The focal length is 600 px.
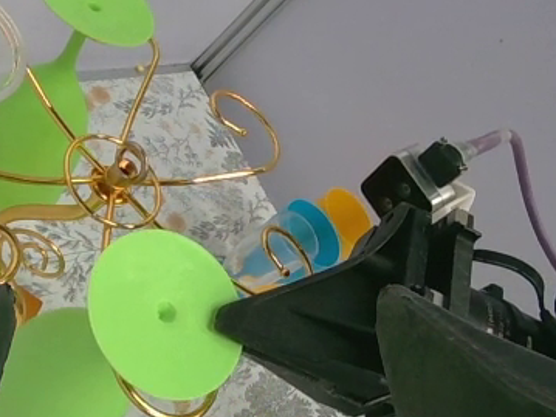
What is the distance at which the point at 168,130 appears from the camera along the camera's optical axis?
2.811 feet

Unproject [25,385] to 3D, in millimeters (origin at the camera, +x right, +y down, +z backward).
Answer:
(-134, 94, -304)

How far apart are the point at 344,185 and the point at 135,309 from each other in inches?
28.12

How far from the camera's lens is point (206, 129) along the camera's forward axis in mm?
919

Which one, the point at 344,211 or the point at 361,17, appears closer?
the point at 344,211

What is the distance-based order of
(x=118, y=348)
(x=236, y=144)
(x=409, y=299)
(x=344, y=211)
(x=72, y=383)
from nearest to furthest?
(x=409, y=299) < (x=118, y=348) < (x=72, y=383) < (x=344, y=211) < (x=236, y=144)

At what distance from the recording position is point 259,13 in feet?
3.041

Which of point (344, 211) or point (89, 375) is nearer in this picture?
point (89, 375)

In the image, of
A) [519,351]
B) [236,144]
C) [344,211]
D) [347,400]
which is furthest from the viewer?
[236,144]

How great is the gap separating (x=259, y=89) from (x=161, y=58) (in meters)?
0.164

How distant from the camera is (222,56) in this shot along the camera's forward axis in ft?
3.230

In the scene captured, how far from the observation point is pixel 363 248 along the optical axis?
314mm

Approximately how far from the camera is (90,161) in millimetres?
301

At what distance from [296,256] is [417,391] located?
0.543 meters

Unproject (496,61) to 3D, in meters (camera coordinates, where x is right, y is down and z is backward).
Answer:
(0.269, -0.183, -0.785)

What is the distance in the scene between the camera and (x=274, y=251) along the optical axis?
677mm

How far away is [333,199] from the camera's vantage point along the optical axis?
756 mm

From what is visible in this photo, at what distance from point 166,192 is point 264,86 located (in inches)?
11.02

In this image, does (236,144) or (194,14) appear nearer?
(194,14)

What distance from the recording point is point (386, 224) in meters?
0.320

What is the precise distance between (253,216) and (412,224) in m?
0.597

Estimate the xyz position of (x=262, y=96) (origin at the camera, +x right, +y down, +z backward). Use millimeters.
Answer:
(-27, -179, -978)

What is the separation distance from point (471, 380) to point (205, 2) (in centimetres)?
81.4
